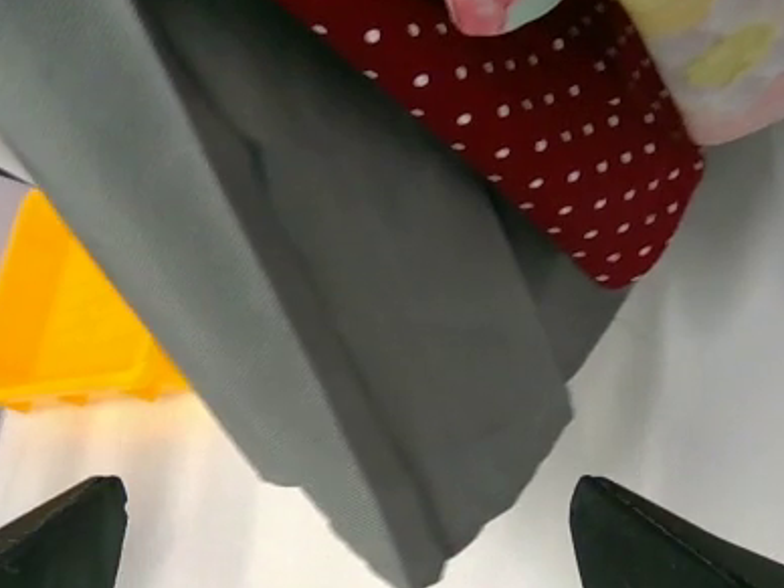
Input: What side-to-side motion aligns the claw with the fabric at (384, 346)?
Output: 0.4 inches right, roughly.
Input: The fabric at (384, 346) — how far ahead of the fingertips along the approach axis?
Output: Approx. 2.5 inches.
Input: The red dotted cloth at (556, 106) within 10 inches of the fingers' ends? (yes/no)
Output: yes
